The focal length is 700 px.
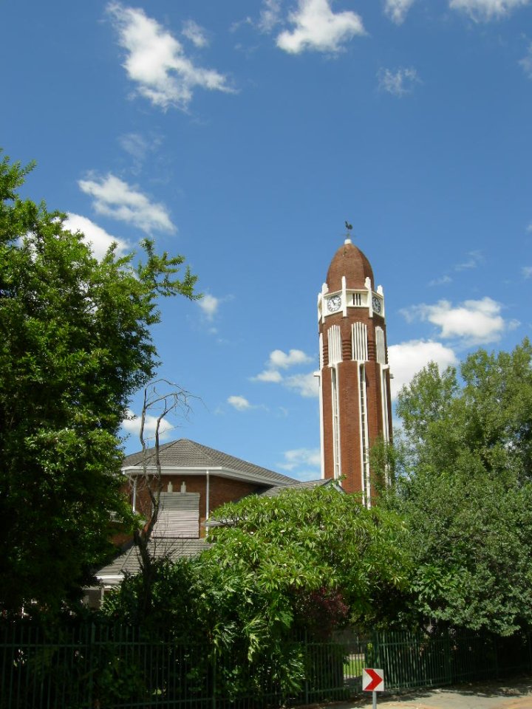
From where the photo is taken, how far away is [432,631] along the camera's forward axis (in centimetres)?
1884

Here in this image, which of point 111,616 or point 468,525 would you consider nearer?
point 111,616

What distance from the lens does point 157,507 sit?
12.0 m

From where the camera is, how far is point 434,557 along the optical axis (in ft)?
57.7

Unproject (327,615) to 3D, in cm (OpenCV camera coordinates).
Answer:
(135, 572, 1542)

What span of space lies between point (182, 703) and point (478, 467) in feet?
52.4

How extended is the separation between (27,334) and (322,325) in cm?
4842

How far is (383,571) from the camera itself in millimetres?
15828

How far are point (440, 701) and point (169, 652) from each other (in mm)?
7148

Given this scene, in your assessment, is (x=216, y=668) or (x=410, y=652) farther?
(x=410, y=652)

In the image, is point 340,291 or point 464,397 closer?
point 464,397

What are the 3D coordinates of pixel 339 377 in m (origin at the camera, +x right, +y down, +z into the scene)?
(5.73, 1.81, 54.88)

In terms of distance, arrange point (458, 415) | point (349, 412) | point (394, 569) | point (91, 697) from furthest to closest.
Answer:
point (349, 412) → point (458, 415) → point (394, 569) → point (91, 697)

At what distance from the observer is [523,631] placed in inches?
764

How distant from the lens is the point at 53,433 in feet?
30.2

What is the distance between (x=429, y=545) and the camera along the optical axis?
17.4 meters

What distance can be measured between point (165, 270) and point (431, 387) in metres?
25.1

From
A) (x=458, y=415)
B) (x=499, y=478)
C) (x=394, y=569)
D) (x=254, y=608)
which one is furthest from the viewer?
(x=458, y=415)

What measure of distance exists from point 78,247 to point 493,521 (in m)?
12.3

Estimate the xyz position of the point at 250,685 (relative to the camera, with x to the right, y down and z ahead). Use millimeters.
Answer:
(-303, 6315, 13414)

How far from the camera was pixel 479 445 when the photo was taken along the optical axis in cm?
2838

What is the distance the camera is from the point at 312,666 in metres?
14.7

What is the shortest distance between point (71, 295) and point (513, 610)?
1276 cm
